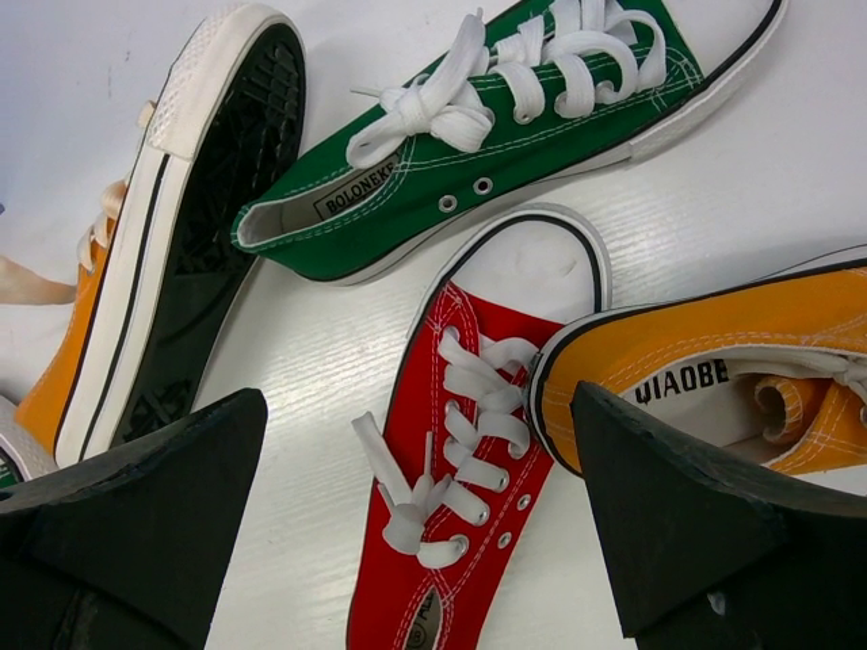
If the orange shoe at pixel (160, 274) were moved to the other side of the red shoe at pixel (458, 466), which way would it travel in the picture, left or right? right
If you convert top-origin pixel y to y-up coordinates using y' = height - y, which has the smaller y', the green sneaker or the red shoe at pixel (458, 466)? the red shoe
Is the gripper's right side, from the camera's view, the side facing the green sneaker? yes
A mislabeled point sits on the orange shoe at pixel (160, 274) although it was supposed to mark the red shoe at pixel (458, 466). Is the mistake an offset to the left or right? left
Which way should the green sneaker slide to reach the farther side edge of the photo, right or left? left
